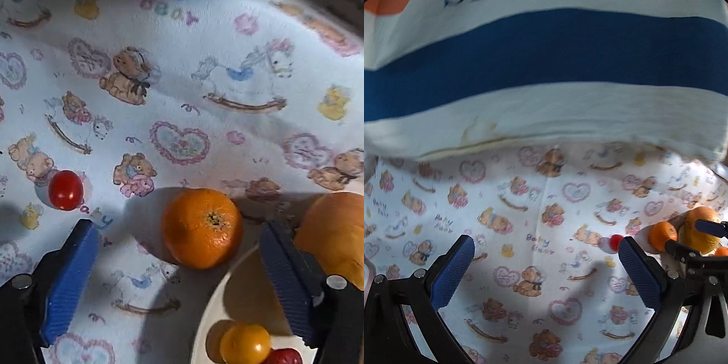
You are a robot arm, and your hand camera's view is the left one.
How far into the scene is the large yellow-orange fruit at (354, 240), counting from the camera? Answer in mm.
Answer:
117
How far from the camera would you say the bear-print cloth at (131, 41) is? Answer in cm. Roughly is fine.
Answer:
13
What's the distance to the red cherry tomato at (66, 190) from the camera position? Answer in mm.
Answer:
173
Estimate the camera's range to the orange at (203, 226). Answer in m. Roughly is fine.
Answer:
0.16
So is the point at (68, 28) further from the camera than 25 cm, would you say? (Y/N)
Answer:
N
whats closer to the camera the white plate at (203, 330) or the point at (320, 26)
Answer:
point at (320, 26)
